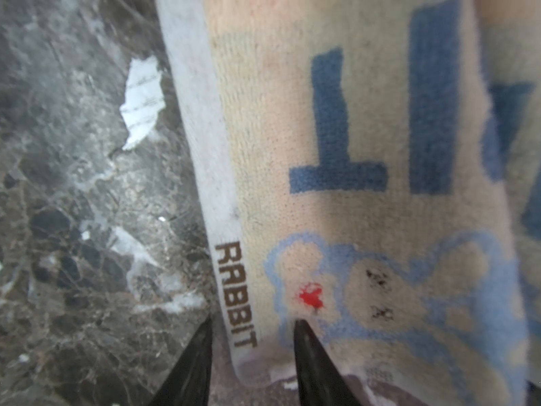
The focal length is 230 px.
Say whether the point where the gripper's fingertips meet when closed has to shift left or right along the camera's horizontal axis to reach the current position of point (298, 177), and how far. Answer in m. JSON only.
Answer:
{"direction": "right", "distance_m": 0.018}

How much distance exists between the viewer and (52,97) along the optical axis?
0.067 metres

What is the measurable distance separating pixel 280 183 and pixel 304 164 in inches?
0.40

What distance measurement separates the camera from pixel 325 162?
0.266 feet

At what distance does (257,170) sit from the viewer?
8.0 centimetres

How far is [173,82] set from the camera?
0.072 metres

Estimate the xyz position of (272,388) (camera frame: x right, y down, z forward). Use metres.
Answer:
(0.000, 0.082, 0.107)

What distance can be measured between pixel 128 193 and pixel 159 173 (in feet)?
0.043

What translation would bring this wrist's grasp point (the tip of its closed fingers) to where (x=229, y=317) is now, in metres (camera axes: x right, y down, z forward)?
(-0.009, -0.006, -0.001)

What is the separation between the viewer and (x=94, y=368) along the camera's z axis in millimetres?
91

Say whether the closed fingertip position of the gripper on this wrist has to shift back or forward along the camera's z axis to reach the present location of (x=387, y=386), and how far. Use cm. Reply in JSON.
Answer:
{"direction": "forward", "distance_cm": 2.5}

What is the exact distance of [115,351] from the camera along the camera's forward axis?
90mm

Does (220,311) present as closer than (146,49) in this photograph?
No

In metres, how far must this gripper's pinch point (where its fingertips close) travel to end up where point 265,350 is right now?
0.012

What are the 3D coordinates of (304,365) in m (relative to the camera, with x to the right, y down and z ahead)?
(0.010, 0.048, 0.073)

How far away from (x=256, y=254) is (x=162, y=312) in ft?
0.148

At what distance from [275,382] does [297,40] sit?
0.131 metres

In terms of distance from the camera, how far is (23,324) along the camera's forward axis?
0.081 meters

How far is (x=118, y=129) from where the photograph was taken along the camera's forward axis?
7.2 cm

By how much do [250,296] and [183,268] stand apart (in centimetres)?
2.9

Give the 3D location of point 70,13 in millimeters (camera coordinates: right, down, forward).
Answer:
(-60, -53, 63)

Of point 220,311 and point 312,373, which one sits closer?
point 312,373

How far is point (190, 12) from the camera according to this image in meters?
0.066
